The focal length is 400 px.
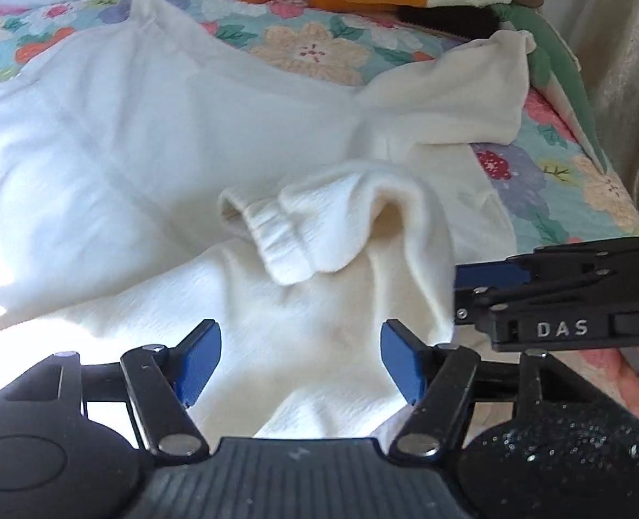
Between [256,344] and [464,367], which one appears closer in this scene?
[464,367]

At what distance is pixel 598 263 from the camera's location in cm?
20.3

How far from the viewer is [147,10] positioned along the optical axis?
1.482 feet

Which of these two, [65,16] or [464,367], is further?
[65,16]

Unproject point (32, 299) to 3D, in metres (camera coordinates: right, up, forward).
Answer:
(-0.205, -0.032, 0.238)

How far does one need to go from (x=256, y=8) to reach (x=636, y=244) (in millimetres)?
598

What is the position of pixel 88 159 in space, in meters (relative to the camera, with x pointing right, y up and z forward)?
(-0.210, 0.090, 0.320)

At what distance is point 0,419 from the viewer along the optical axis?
0.06 meters

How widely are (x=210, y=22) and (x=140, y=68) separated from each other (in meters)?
0.18

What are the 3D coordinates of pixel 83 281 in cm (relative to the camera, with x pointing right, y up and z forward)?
(-16.9, -1.8, 25.7)

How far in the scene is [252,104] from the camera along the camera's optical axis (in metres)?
0.39

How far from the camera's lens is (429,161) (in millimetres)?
403

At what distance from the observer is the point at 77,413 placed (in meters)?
0.06

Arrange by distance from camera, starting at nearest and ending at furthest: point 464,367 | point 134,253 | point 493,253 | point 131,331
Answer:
point 464,367 → point 131,331 → point 134,253 → point 493,253

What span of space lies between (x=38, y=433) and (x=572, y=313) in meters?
0.17

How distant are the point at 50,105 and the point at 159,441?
431 mm

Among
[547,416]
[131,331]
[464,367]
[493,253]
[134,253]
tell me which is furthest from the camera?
[493,253]

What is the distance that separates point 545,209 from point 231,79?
0.39 m

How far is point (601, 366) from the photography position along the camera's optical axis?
30.8 cm

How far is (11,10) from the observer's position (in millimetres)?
472

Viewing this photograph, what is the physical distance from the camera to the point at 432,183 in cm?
38.3

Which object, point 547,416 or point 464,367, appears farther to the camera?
point 464,367

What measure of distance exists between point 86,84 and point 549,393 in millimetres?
482
